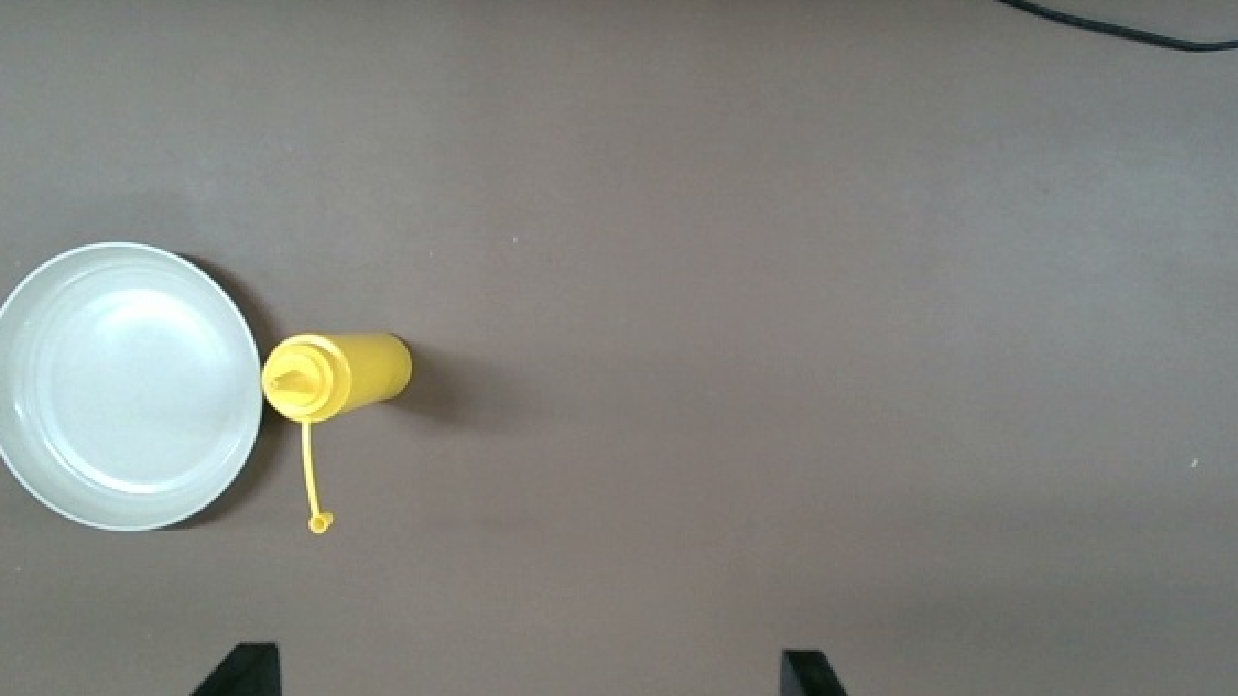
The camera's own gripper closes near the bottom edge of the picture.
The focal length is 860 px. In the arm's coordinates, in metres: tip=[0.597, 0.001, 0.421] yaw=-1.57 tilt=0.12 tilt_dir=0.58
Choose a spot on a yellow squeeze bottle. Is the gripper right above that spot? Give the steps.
Yellow squeeze bottle: pixel (316, 377)
Spot straight below the gripper: (612, 433)
Error right in the picture ~ -0.148 m
Error up in the picture ~ 0.046 m
Picture right, in the arm's axes = (cos(yaw), sin(yaw)) = (cos(-1.57), sin(-1.57)) = (0.001, -1.000)
Picture up, in the arm's axes = (-sin(yaw), cos(yaw)) = (1.000, 0.001)
Move = error right * picture right + error up * picture up = -0.148 * (0.001, -1.000) + 0.046 * (1.000, 0.001) = (0.046, 0.148) m
Target = tip + move = (0.597, 0.001) + (0.046, 0.148) = (0.643, 0.149) m
Distance to move = sqrt(0.046**2 + 0.148**2) = 0.155 m
Lined up (within 0.02 m)? 0.155 >= 0.02, so no
